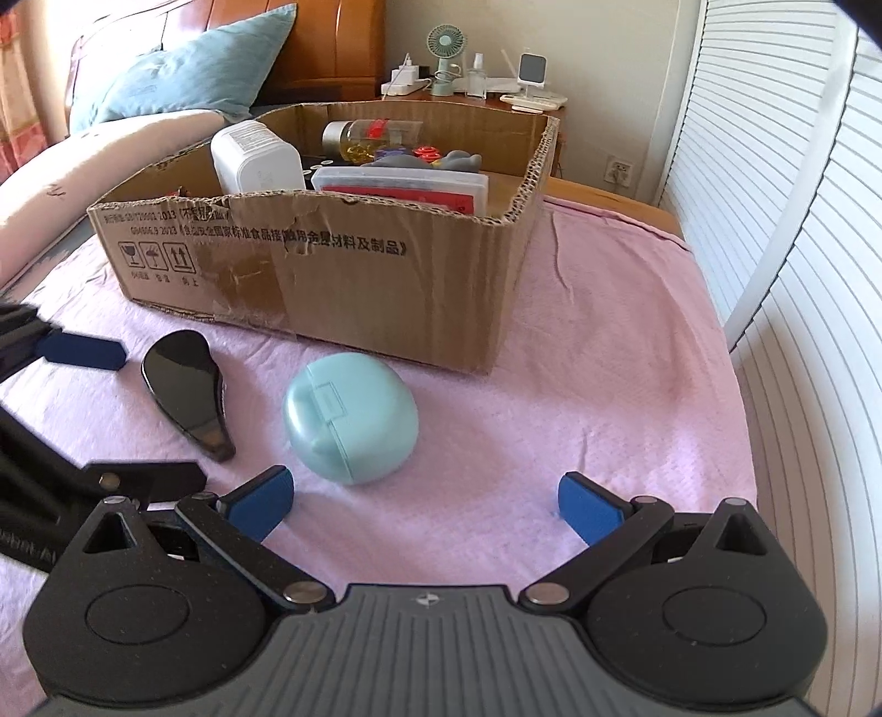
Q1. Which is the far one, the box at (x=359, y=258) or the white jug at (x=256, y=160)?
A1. white jug

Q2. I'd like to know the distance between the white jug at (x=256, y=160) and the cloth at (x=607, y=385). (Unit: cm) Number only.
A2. 22.1

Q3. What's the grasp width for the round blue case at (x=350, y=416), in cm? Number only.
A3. 5.0

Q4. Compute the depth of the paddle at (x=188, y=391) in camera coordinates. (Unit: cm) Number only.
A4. 16.2

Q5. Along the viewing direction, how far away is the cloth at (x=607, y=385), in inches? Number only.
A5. 7.3

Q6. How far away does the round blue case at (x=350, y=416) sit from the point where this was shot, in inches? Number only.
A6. 5.7

